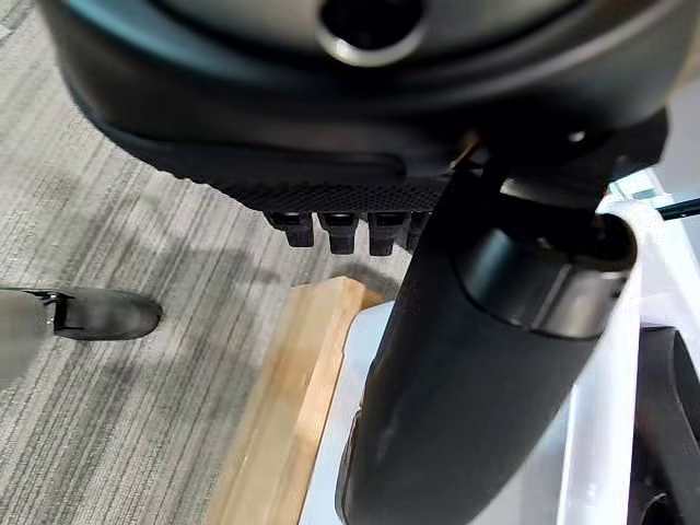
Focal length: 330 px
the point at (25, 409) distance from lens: 42cm.
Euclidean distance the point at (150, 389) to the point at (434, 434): 55cm.
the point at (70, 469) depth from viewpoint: 44cm.
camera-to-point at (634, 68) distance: 4cm.
